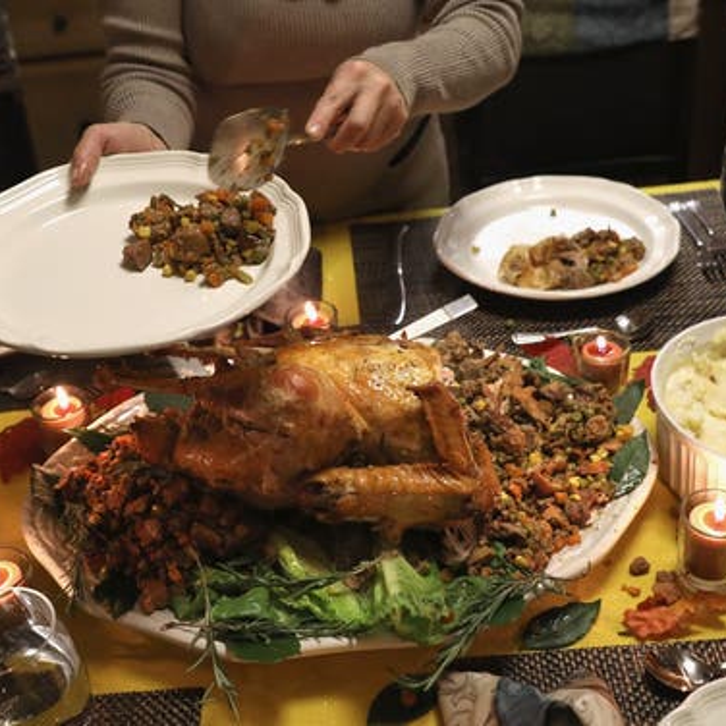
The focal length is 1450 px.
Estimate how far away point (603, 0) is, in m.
1.799
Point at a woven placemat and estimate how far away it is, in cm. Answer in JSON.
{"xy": [657, 294], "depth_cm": 134.4}
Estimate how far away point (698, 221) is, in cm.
143.5
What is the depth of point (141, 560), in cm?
104.9
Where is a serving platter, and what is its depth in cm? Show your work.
Location: (180, 634)
Opposite edges: (29, 547), (609, 547)
Apparent size = 609 - 29 = 580 px
Real size ≈ 42.5 cm
Distance = focal length * real size / apparent size = 1450 * 42.5 / 580 = 106.2 cm
